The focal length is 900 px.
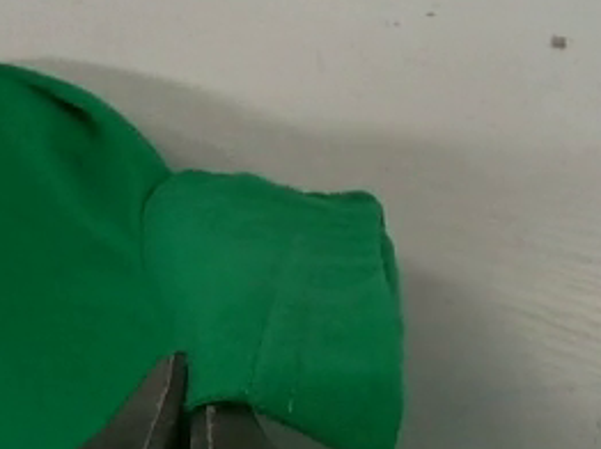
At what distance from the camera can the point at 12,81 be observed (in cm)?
44.4

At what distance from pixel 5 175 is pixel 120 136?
75 millimetres

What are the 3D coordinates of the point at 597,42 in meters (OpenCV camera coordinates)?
(0.116, -0.071, 0.369)

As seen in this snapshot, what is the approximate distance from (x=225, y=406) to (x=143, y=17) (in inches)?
14.36

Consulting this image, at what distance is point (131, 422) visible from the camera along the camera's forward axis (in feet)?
0.362

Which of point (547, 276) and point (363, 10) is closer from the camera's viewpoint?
point (547, 276)

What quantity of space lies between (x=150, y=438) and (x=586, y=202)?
286 millimetres

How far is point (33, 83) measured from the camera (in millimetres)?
439

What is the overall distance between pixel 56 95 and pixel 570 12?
9.20 inches

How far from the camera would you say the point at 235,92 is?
1.399 feet

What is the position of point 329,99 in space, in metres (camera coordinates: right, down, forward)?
(0.012, -0.055, 0.407)

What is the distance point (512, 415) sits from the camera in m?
0.352

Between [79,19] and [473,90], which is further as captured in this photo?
[79,19]

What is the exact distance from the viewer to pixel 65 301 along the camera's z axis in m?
0.420

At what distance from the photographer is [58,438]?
1.367ft

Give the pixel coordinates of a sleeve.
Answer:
(276,303)

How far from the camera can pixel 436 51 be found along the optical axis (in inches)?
15.47

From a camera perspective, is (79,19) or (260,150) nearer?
(260,150)
